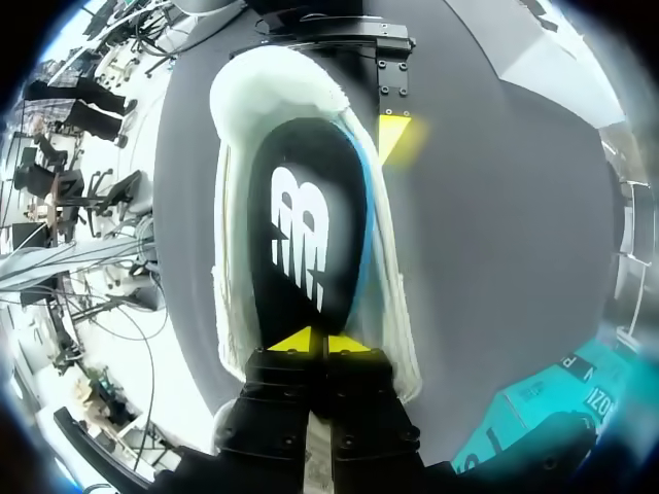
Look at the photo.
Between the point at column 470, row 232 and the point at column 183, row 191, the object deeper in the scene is the point at column 183, row 191.
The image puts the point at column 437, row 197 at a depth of 15 cm.
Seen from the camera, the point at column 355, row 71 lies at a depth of 14 cm.
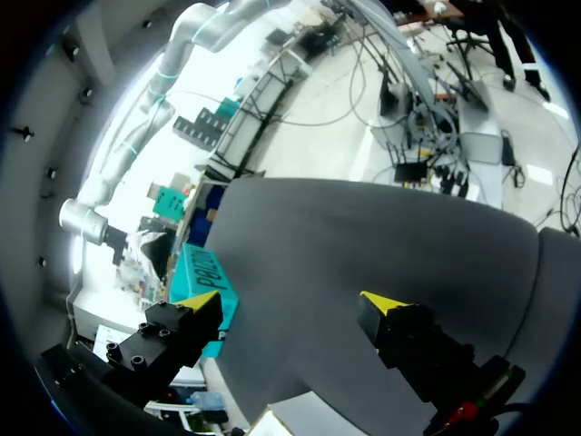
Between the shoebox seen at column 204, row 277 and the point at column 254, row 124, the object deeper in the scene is the point at column 254, row 124.
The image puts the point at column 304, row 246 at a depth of 41 cm.
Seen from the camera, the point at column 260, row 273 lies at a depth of 51 cm.
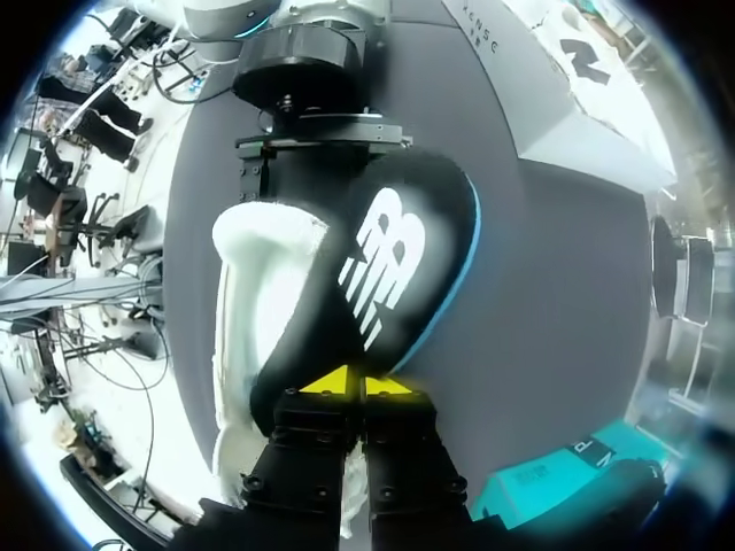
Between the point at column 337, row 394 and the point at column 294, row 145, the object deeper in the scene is the point at column 294, row 145.
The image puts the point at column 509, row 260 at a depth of 19 cm.
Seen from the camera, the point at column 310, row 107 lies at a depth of 13 cm.
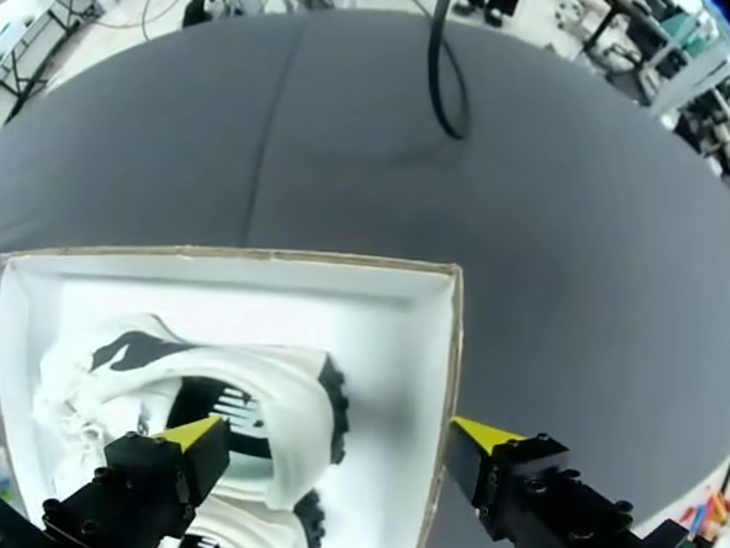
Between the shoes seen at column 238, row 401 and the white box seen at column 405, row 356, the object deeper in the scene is the white box.
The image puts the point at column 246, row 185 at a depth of 25 cm.
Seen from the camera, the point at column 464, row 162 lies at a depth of 26 cm.
